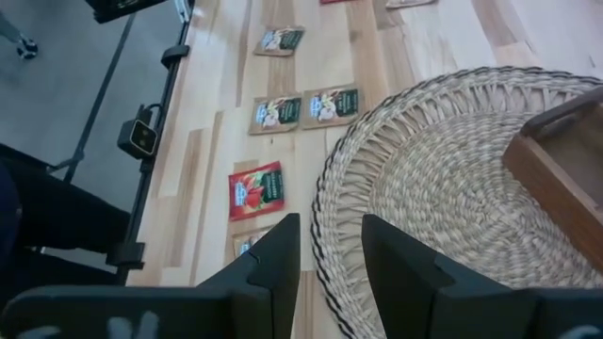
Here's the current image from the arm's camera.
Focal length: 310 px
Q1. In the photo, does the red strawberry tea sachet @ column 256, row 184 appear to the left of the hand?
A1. yes

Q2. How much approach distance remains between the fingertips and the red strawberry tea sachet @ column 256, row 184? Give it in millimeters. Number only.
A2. 269

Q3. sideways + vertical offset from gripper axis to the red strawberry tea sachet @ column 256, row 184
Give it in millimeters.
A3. 70 left, then 98 down

